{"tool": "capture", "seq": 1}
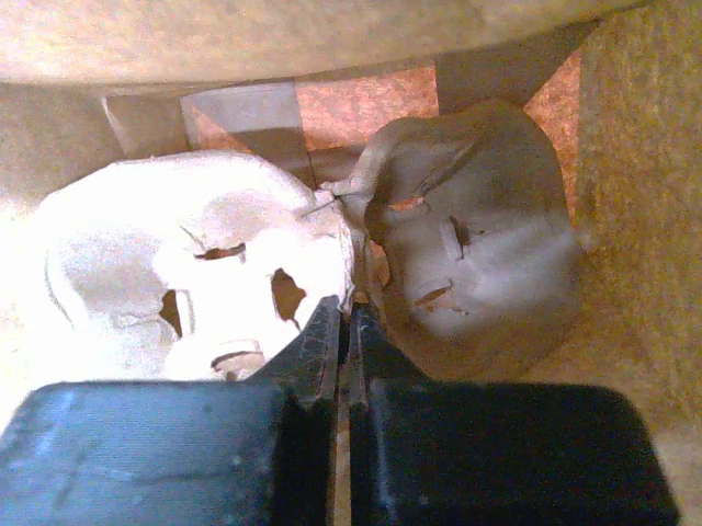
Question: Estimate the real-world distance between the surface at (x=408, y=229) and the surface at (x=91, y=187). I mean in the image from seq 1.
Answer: Roughly 14.0 cm.

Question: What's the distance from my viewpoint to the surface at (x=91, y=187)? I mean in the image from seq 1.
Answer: Roughly 17.6 cm.

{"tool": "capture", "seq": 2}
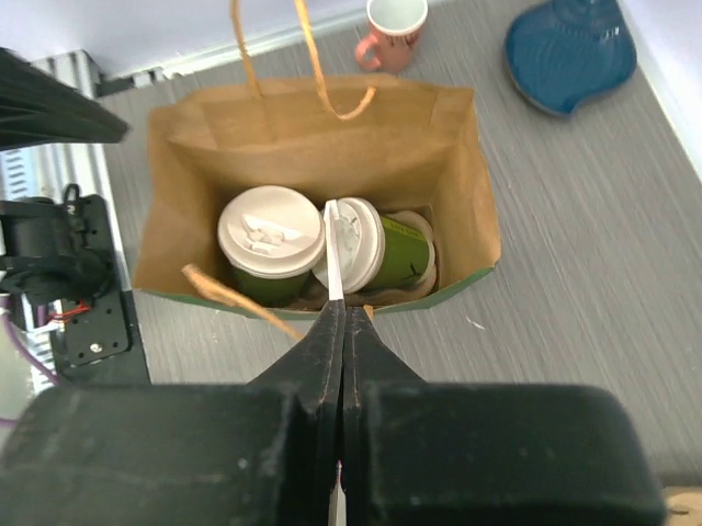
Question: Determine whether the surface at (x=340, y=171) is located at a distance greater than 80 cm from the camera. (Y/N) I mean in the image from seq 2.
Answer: N.

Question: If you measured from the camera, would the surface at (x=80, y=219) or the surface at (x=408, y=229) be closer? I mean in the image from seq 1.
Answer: The surface at (x=80, y=219).

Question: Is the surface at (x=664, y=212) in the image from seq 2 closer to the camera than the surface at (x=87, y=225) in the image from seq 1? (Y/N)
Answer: N.

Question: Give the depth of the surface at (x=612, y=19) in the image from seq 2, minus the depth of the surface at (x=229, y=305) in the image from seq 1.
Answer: 35.1 cm.

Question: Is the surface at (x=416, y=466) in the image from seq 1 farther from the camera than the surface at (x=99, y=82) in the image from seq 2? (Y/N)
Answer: N.

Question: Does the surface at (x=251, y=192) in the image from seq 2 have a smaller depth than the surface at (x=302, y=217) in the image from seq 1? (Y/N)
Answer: N.

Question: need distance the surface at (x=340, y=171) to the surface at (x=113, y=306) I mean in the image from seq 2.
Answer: Roughly 32.7 cm.

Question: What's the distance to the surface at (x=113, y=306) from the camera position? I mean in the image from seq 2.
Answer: Roughly 49.7 cm.

